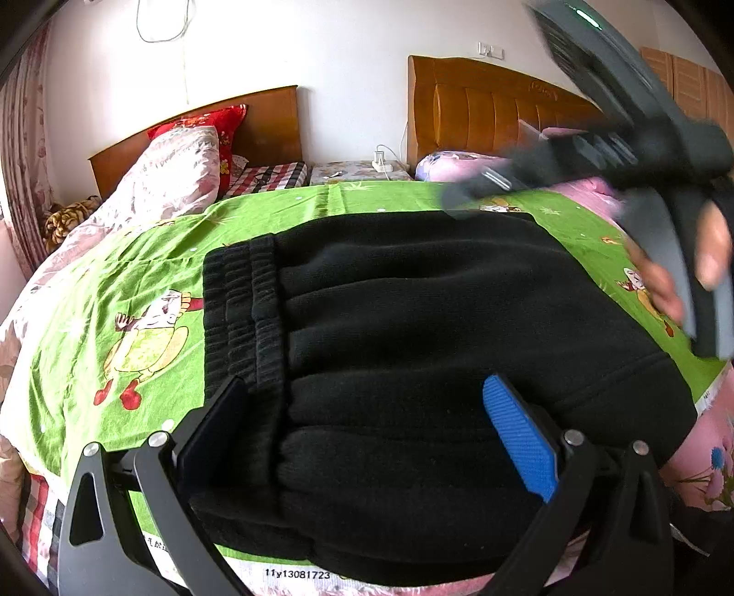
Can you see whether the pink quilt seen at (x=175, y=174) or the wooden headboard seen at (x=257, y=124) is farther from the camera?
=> wooden headboard
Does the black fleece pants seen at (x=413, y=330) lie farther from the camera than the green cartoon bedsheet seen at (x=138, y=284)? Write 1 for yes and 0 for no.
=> 0
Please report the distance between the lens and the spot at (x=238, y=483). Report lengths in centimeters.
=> 8.1
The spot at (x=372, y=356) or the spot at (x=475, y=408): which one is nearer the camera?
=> spot at (x=475, y=408)
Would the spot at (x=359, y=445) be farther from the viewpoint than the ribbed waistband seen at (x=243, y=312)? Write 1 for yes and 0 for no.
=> 0
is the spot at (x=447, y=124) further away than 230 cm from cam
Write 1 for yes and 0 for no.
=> 0
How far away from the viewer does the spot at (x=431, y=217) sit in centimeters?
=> 21.7
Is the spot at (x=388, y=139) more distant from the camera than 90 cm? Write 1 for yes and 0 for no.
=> 1
